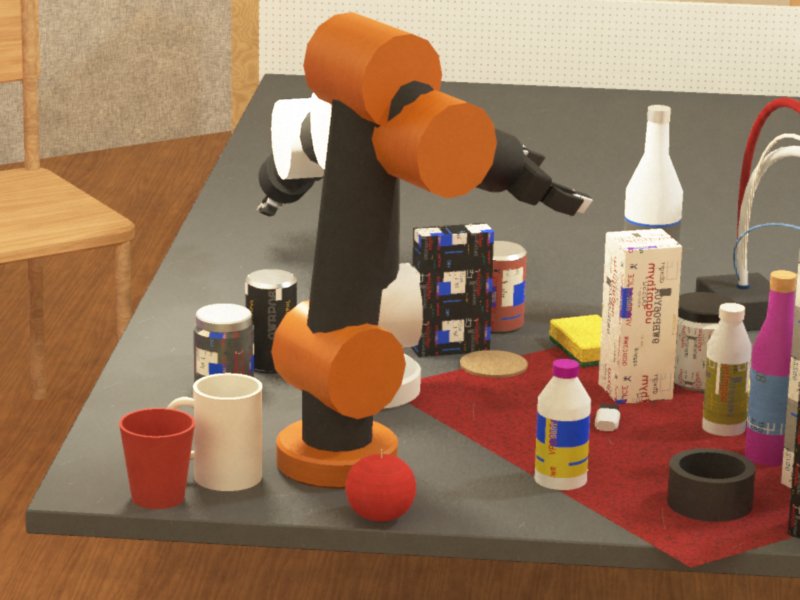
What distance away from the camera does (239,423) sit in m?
2.91

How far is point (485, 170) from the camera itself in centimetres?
284.9

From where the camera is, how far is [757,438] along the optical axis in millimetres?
3033

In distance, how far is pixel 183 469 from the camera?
2.88 m

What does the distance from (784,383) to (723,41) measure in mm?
1691

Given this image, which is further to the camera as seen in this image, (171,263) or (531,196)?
(171,263)

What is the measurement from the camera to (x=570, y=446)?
2940 millimetres

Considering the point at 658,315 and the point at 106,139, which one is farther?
the point at 106,139

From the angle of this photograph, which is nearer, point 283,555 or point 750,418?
point 750,418

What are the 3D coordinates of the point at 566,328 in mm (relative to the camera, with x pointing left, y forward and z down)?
(-221, 3380, 38)

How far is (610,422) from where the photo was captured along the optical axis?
311.8 centimetres

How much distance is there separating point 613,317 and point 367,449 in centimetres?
41.1

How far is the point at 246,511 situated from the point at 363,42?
54.5 centimetres

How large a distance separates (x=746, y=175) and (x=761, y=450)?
543mm

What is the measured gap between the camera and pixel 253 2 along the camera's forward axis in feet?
17.96

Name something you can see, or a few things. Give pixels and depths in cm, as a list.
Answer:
- coaster [493,364]: 331.8 cm
- cup [157,455]: 285.3 cm

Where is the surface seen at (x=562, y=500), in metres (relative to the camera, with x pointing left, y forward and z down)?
(-0.187, 2.931, 0.231)

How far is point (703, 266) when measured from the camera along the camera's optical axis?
3.72 metres
